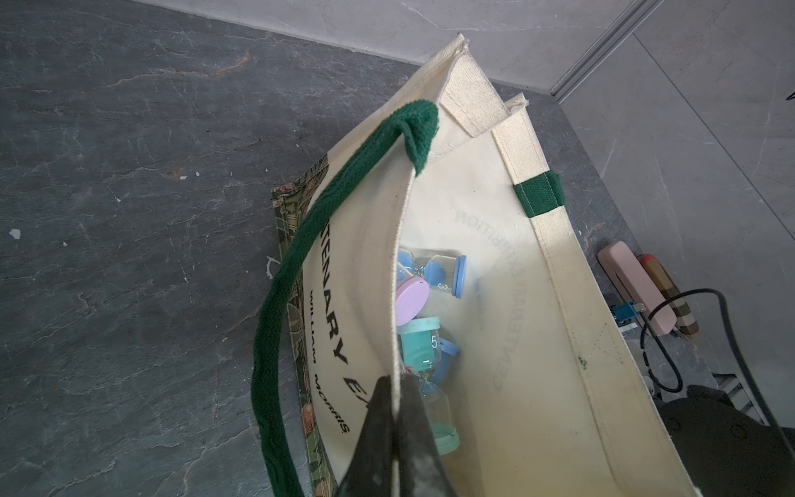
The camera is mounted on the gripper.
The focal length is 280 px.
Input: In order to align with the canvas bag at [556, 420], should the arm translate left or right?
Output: Right.
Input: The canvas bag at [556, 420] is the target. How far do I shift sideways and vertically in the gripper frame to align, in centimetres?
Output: 12.6 cm to the right and 12.8 cm down.
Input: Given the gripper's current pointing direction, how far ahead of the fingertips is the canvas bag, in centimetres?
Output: 7.3 cm.
